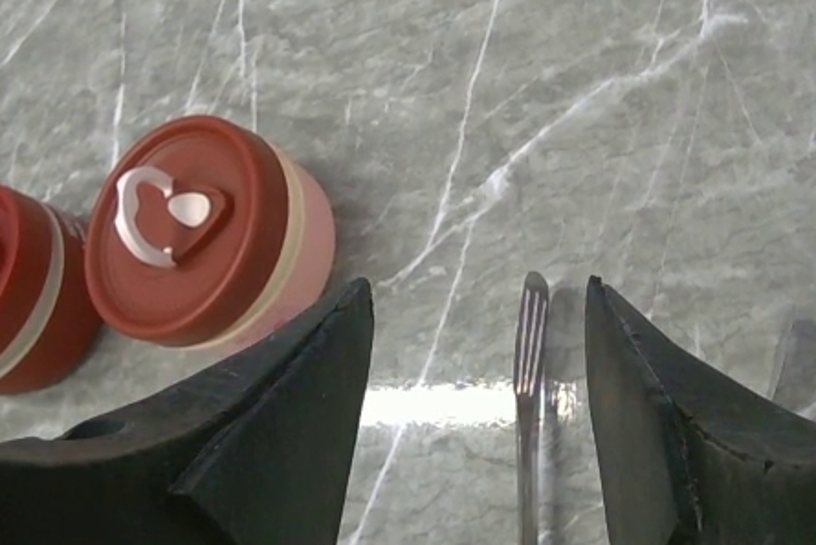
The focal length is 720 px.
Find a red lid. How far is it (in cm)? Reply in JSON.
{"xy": [169, 283], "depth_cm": 34.3}
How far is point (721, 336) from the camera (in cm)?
31.8
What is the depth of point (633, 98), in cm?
36.8
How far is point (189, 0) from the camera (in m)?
0.498
